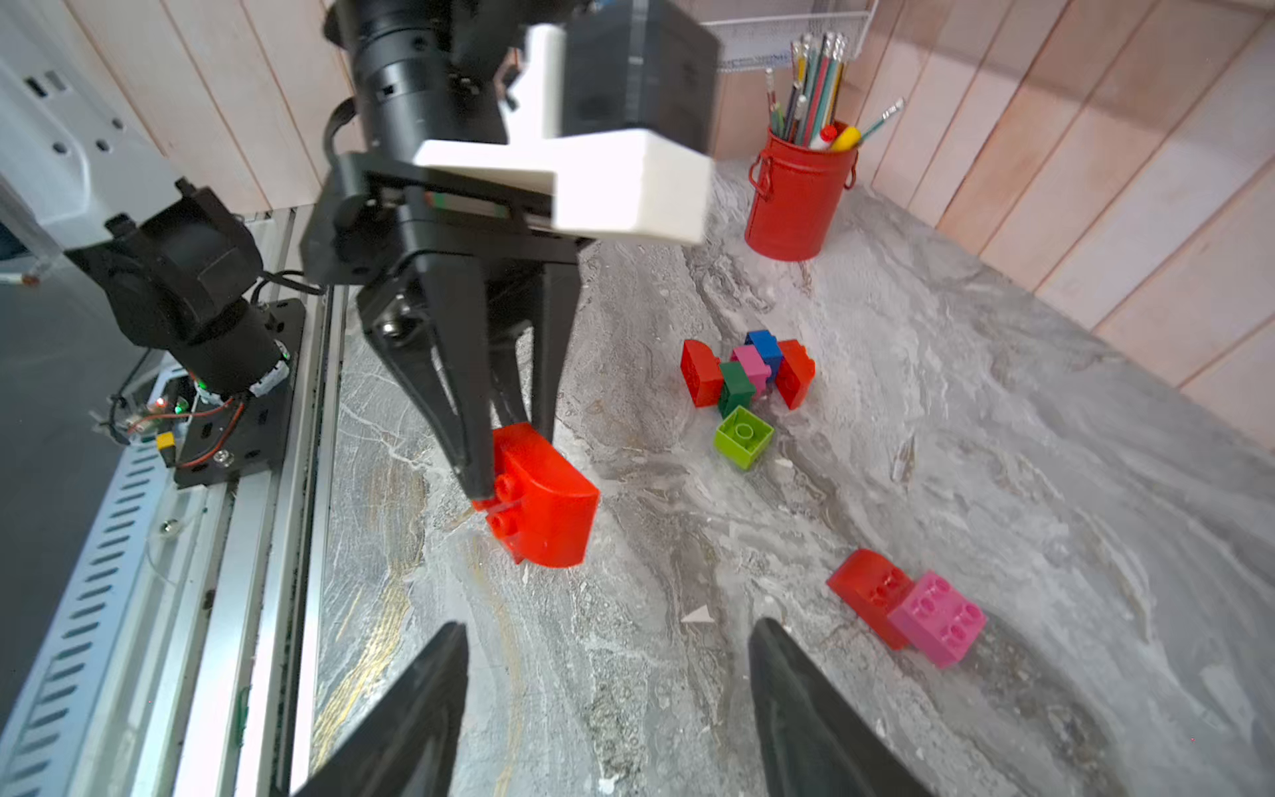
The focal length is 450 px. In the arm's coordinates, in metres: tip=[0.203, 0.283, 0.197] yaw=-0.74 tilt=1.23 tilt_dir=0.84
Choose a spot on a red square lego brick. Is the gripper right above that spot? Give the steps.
Red square lego brick: at (870, 582)
Going straight down, the gripper lands at: (619, 765)
Error right in the image ≈ 0.151 m
Error up in the image ≈ 0.081 m
Image right, in the arm's axes = (cos(yaw), sin(yaw)) = (cos(-0.74), sin(-0.74)) = (0.738, -0.674)
Image up, in the arm's axes = (-sin(yaw), cos(yaw)) = (0.674, 0.738)
Move = error right × image right + error up × image up = 0.151 × (0.738, -0.674) + 0.081 × (0.674, 0.738) = (0.166, -0.042) m
Goal = tip + move = (0.203, 0.283) + (0.166, -0.042) = (0.369, 0.241) m
Length of the move = √(0.166² + (-0.042)²) = 0.171 m
Lined up (within 0.02 m)? 0.171 ≥ 0.02, so no
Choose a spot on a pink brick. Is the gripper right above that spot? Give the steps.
Pink brick: at (936, 618)
Going straight down, the gripper lands at: (619, 765)
Error right in the image ≈ 0.170 m
Error up in the image ≈ 0.055 m
Image right, in the arm's axes = (cos(yaw), sin(yaw)) = (cos(-0.74), sin(-0.74)) = (0.738, -0.674)
Image up, in the arm's axes = (-sin(yaw), cos(yaw)) = (0.674, 0.738)
Move = error right × image right + error up × image up = 0.170 × (0.738, -0.674) + 0.055 × (0.674, 0.738) = (0.163, -0.074) m
Goal = tip + move = (0.203, 0.283) + (0.163, -0.074) = (0.366, 0.209) m
Length of the move = √(0.163² + (-0.074)²) = 0.179 m
Lined up (within 0.02 m)? 0.179 ≥ 0.02, so no
